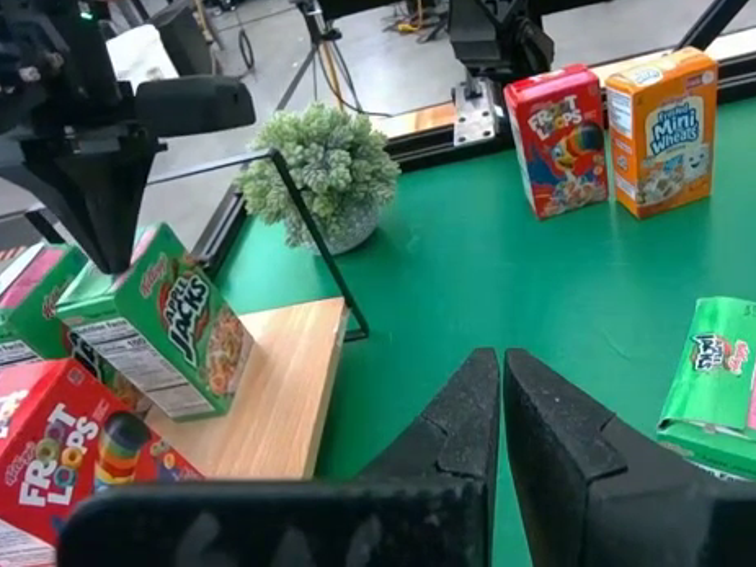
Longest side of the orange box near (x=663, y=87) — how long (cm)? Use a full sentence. Physically, the orange box near (x=663, y=87) is about 12.6 centimetres in length.
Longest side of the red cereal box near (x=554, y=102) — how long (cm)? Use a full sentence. Physically, the red cereal box near (x=554, y=102) is about 12.2 centimetres in length.
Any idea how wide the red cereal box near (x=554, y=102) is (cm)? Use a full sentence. Measured across, the red cereal box near (x=554, y=102) comes to 7.5 centimetres.
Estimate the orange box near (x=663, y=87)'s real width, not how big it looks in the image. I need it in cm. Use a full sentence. The orange box near (x=663, y=87) measures 8.1 centimetres across.
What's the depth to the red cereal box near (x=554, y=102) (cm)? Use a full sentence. In this image, the depth of the red cereal box near (x=554, y=102) is roughly 43.5 centimetres.
